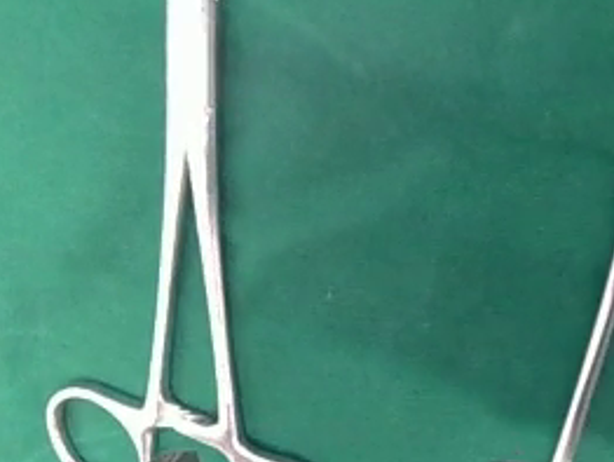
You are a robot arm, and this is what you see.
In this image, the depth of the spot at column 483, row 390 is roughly sixteen centimetres.
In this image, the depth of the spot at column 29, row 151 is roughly eighteen centimetres.
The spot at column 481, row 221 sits fourteen centimetres from the camera.
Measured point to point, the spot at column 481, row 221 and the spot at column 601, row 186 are two centimetres apart.
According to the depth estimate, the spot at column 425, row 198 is fifteen centimetres from the camera.
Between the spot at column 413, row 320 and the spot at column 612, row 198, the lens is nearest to the spot at column 612, row 198.
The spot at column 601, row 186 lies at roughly thirteen centimetres from the camera.
